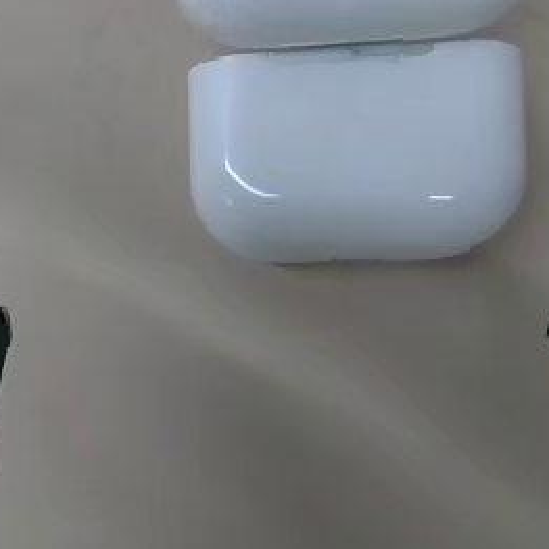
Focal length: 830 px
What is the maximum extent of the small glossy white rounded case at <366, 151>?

It's 4.5 cm long.

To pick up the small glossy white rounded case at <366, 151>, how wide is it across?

Best guess: 2.9 cm.

